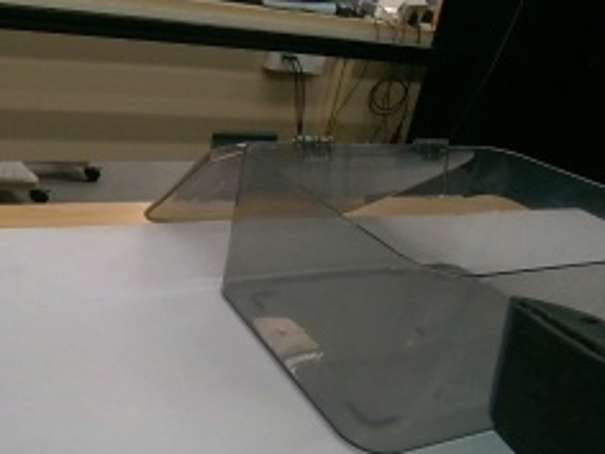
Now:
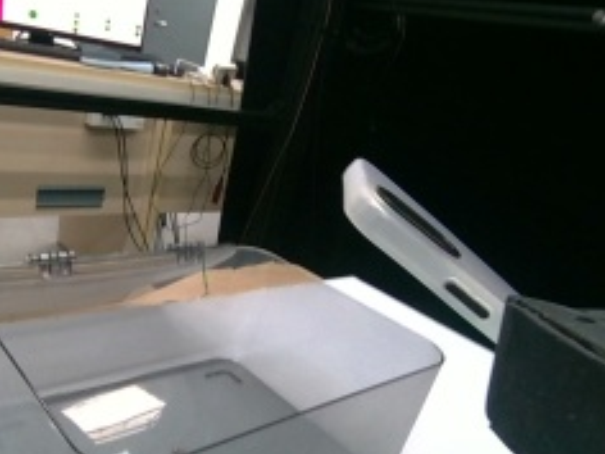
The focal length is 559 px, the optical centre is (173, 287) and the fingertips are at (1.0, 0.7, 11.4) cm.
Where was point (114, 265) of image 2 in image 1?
[367, 152]
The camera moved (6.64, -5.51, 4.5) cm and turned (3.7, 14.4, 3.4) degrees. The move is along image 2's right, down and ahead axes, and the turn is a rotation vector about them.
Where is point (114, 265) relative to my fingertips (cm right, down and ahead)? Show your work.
In image 1: (367, 152)
Lens distortion: small
Without the rotation = (367, 152) rotated by (-3.7, -14.4, -3.4) degrees = (211, 189)
Shift in x = 211 - 114 = 97 px
Pixels from centre = 211 - 173 = 38 px
Depth = (focal length * move right - pixels from centre * move ahead) / shift = (559 * 6.64 - 38 * 4.5) / 97 = (3711.76 - 171) / 97 = 3540.76 / 97 = 36.5 cm
Right of the camera = (x - centre x) * depth / focal length = (114 - 173) * 36.5 / 559 = -3.9 cm
Down from the camera = (y - centre y) * depth / focal length = (265 - 287) * 36.5 / 559 = -1.4 cm
Offset = (right, down, depth) - fingertips = (-3.9, -1.4, 36.5) - (1.0, 0.7, 11.4) = (-4.9, -2.1, 25.1) cm
Would the fingertips close on that exact spot? no
